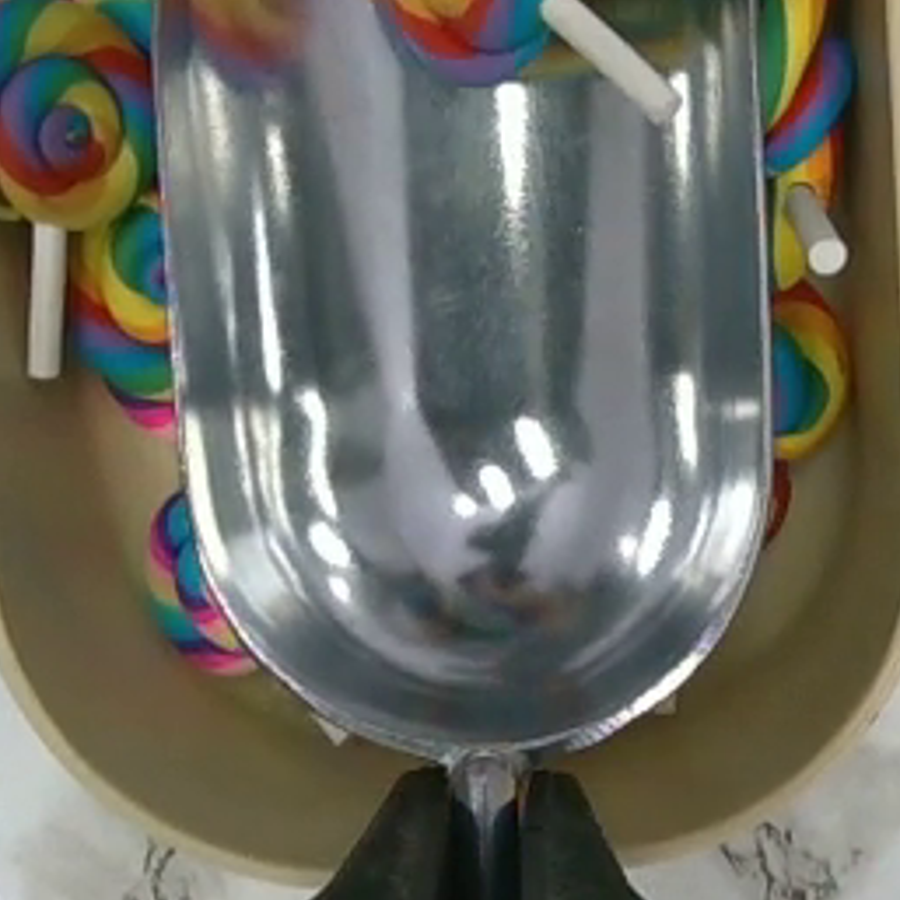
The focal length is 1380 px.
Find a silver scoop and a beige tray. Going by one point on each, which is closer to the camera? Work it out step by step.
Silver scoop: at (478, 306), depth ≈ 12.9 cm
Beige tray: at (211, 761), depth ≈ 16.8 cm
Compare the depths: 12.9 < 16.8
Closer: silver scoop
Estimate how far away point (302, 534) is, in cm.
13.1
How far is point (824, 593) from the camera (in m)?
0.167
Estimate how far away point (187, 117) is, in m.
0.130
